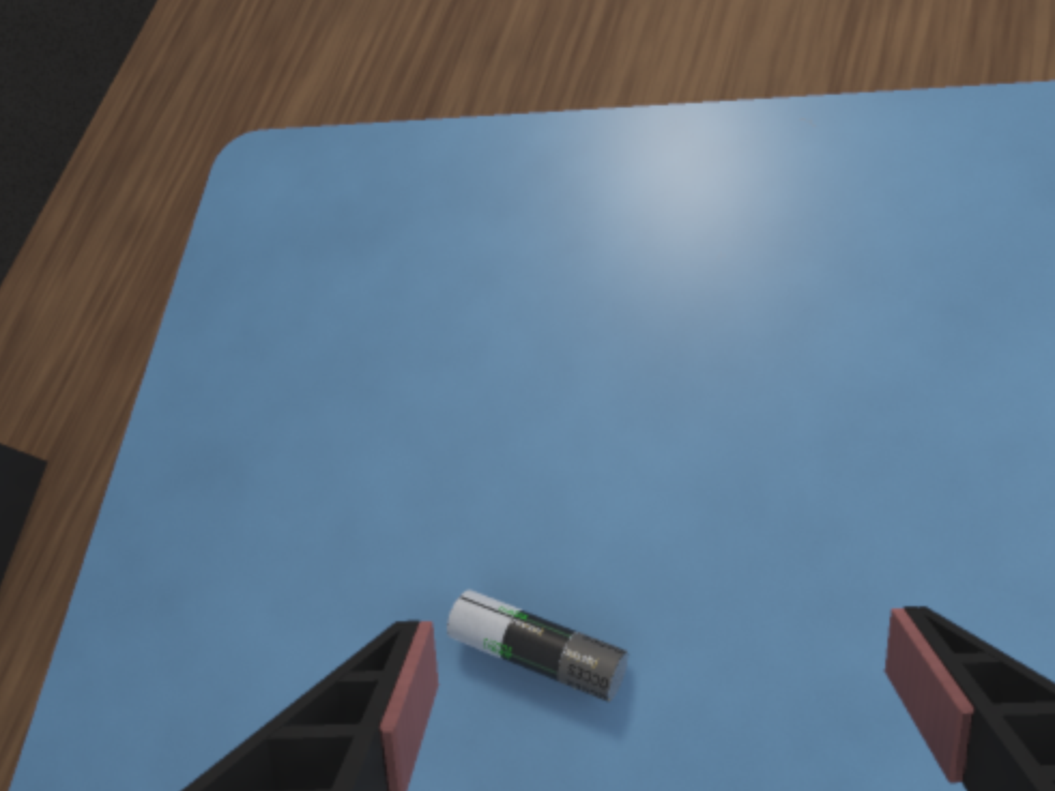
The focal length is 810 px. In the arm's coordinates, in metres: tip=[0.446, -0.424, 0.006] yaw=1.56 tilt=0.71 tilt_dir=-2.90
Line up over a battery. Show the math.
Battery: at (538, 645)
Going straight down, the gripper lands at: (712, 683)
Offset right in the picture ≈ -0.045 m
Offset up in the picture ≈ 0.011 m
Picture right, in the arm's axes = (cos(yaw), sin(yaw)) = (cos(1.56), sin(1.56)) = (0.011, 1.000)
Picture up, in the arm's axes = (-sin(yaw), cos(yaw)) = (-1.000, 0.011)
Move = offset right × picture right + offset up × picture up = -0.045 × (0.011, 1.000) + 0.011 × (-1.000, 0.011) = (-0.011, -0.045) m
Target = tip + move = (0.446, -0.424) + (-0.011, -0.045) = (0.435, -0.469) m
Length of the move = √((-0.011)² + (-0.045)²) = 0.046 m
Lined up before moving (within 0.02 m)? 0.046 ≥ 0.02, so no
